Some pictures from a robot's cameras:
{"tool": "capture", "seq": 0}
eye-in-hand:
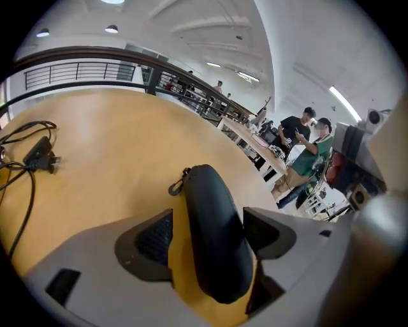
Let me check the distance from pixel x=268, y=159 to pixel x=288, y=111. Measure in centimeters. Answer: 519.3
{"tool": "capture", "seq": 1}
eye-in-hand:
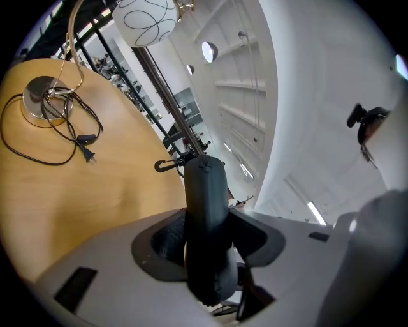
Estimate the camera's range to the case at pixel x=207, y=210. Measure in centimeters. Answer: 8.2
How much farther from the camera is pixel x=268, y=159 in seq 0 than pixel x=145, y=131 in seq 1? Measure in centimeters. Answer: 29.7
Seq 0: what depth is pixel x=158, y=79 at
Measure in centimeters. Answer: 56.6
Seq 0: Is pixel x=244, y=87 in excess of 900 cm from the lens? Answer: no
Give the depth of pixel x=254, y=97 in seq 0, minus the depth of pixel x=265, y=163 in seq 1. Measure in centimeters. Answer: 219.0
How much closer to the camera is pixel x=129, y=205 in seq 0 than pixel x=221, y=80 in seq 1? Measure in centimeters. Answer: 393.4
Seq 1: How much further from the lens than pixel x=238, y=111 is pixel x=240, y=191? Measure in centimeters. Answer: 157.6
